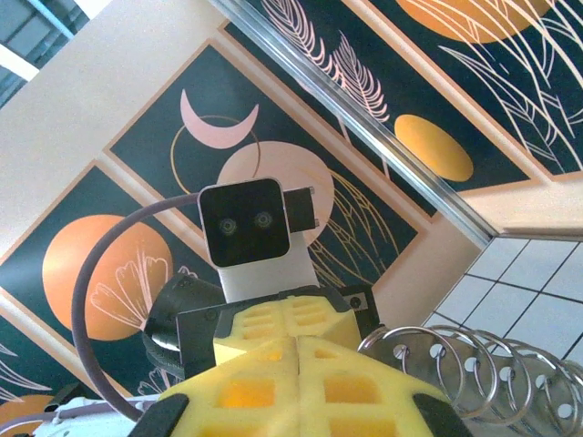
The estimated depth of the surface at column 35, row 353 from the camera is 724 mm.
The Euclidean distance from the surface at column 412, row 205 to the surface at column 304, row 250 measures 654 mm.
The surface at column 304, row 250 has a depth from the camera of 191 mm.
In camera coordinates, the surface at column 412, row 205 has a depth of 789 mm.
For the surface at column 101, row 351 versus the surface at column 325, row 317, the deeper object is the surface at column 101, row 351.
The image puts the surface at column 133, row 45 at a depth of 746 mm.
